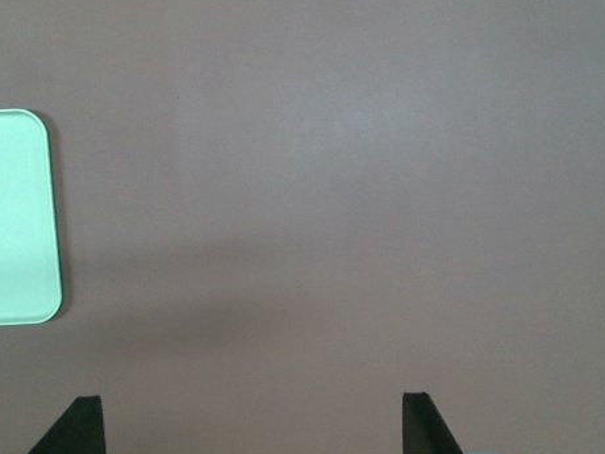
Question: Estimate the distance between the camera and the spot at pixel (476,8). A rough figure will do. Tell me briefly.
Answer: Close to 619 millimeters.

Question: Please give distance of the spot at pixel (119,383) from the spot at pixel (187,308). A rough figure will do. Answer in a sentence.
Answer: That's roughly 133 millimeters.

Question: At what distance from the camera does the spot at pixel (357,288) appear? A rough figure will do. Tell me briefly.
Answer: Roughly 650 millimeters from the viewpoint.

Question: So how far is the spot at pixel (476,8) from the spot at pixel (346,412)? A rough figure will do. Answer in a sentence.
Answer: The distance is about 533 millimeters.

